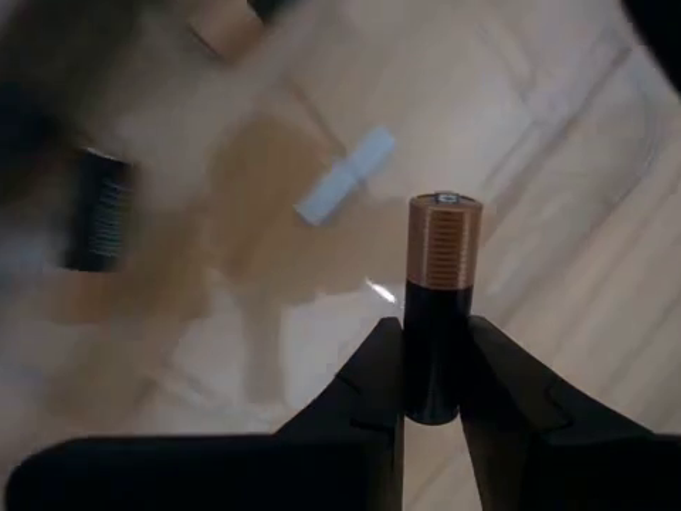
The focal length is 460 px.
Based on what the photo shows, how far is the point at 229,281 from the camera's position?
155 millimetres

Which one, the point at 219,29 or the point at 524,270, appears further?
the point at 524,270

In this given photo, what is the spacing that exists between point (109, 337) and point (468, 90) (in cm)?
14.3

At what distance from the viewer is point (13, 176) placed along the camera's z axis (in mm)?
138

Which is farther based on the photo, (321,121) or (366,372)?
(321,121)

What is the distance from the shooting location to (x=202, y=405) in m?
0.161

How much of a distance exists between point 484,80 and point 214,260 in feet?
0.359

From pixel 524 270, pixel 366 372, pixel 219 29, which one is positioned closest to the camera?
pixel 366 372

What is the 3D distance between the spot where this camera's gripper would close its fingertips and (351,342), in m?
0.061

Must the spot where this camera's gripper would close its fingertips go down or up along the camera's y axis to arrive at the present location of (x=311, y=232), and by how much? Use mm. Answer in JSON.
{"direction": "up", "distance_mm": 28}

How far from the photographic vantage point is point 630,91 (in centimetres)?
16.4

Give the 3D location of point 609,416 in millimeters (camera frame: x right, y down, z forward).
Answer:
(37, 22, 59)

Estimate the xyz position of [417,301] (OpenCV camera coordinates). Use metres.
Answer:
(0.015, 0.009, 0.089)

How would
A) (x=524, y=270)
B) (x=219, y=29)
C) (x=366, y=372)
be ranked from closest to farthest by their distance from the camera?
(x=366, y=372) → (x=219, y=29) → (x=524, y=270)

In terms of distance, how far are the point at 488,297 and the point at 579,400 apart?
0.109 meters

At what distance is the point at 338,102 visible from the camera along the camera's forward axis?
0.490ft

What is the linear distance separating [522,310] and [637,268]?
0.055m

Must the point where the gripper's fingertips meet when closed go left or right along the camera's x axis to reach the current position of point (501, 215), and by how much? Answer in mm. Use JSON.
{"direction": "right", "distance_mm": 39}

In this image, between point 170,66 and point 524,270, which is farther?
point 524,270

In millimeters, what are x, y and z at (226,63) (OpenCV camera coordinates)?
(-34, -58, 142)

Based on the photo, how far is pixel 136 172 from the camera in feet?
0.474

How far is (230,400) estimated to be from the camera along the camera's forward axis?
163mm

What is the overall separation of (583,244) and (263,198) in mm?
124

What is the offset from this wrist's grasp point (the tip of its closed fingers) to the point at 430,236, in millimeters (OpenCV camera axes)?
(-4, -24, -22)

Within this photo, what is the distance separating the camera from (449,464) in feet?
0.596

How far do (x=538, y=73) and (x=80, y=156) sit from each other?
15.1 centimetres

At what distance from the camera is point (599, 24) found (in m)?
0.158
